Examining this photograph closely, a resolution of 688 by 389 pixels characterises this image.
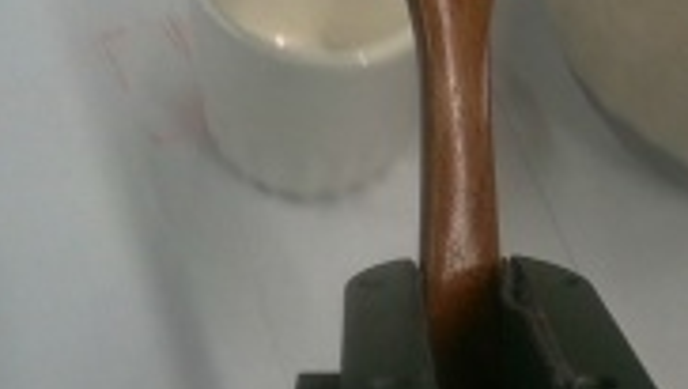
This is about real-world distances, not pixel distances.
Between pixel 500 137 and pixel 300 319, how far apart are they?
88 mm

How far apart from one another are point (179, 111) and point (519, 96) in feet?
0.356

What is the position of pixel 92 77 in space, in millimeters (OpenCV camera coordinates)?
(-77, -35, 262)

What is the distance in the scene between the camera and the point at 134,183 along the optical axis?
0.246 m

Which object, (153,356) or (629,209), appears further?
(629,209)

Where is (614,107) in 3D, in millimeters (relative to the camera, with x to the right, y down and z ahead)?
(82, -26, 250)

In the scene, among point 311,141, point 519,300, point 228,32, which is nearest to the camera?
point 519,300

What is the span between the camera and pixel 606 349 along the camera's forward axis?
7.7cm

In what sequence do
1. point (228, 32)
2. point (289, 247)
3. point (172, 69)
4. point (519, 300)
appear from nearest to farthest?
point (519, 300), point (228, 32), point (289, 247), point (172, 69)

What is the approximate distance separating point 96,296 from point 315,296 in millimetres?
60

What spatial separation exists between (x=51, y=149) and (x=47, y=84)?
2.3 centimetres

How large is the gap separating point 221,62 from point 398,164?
0.240 feet

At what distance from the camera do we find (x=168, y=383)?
21.9cm

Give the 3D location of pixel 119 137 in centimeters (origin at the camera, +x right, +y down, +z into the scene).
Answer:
(-6.7, -1.6, 25.3)

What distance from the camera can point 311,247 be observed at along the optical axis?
0.240 meters

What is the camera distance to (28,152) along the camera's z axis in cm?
24.9

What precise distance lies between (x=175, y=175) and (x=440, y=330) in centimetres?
16.7

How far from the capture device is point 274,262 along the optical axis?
0.237 meters

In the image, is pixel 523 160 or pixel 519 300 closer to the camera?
pixel 519 300

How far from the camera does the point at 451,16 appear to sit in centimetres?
10.3

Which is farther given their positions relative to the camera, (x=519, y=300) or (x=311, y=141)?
(x=311, y=141)

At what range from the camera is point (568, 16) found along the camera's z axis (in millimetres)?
251

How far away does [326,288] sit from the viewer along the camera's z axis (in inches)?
9.23
